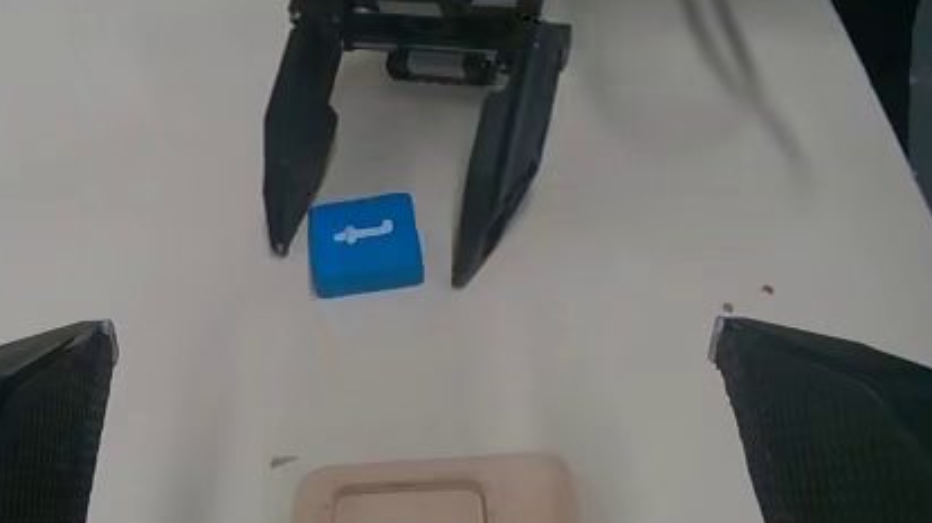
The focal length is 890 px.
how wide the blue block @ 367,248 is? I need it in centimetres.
I'd estimate 3.1 centimetres.
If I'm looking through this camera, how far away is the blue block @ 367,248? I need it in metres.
0.252 metres from the camera.
